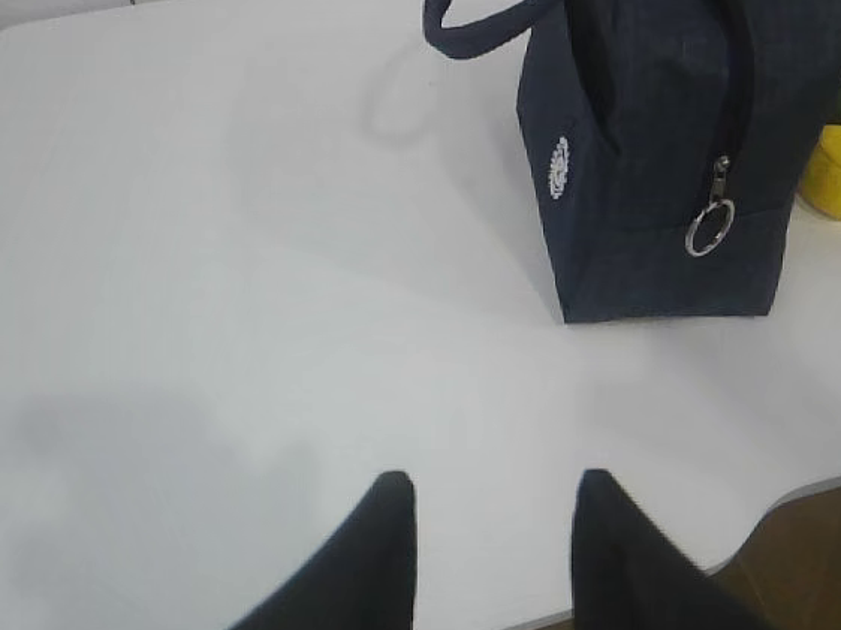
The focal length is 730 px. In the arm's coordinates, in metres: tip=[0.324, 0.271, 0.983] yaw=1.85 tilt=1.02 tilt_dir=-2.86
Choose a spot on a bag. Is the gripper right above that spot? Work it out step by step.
Bag: at (674, 144)
Going straight down, the gripper lands: below the image
Error right in the image ≈ 0.080 m
Error up in the image ≈ 0.213 m
Image right, in the arm's axes = (cos(yaw), sin(yaw)) = (cos(1.85), sin(1.85)) = (-0.276, 0.961)
Image up, in the arm's axes = (-sin(yaw), cos(yaw)) = (-0.961, -0.276)
Move = error right × image right + error up × image up = 0.080 × (-0.276, 0.961) + 0.213 × (-0.961, -0.276) = (-0.227, 0.018) m
Goal = tip + move = (0.324, 0.271) + (-0.227, 0.018) = (0.097, 0.289) m
Distance to move = √((-0.227)² + 0.018²) = 0.228 m
Lined up (within 0.02 m)? 0.228 ≥ 0.02, so no
